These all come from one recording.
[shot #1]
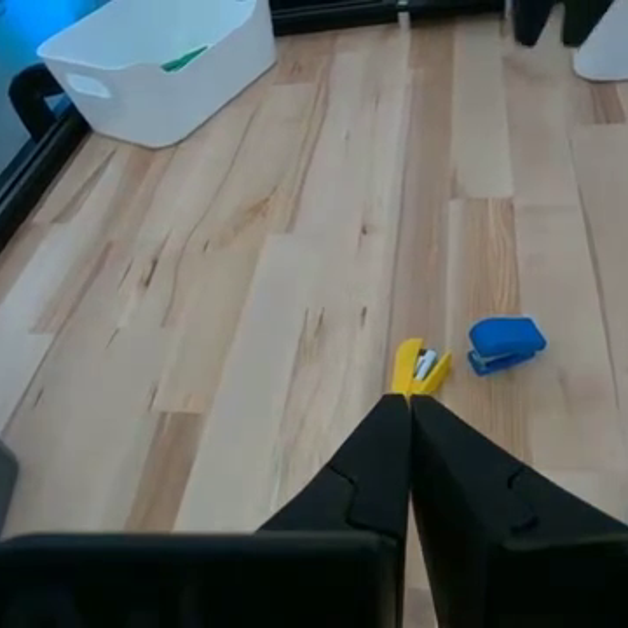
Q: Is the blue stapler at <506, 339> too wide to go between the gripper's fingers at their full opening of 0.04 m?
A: no
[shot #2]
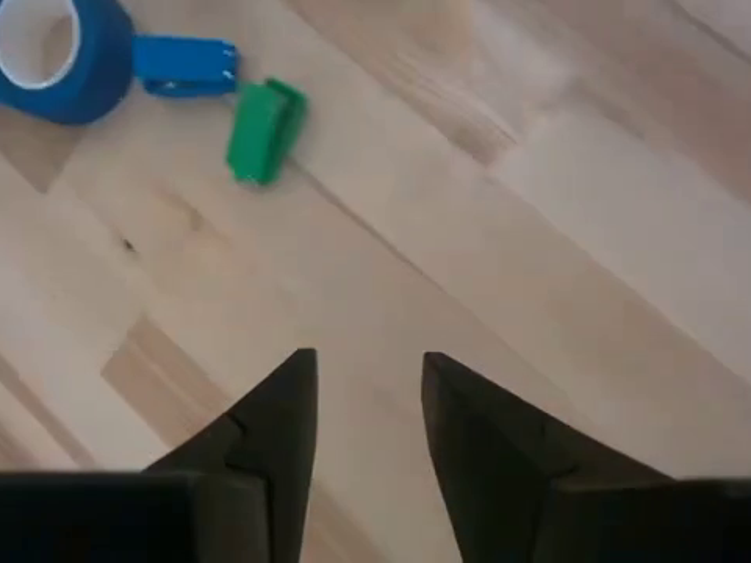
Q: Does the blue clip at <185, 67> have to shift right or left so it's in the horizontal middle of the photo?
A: right
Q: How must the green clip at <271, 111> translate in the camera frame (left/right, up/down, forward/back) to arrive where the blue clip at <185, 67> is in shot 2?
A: left: 0.034 m, up: 0.020 m, forward: 0.010 m
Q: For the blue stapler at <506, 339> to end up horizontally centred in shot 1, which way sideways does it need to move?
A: left
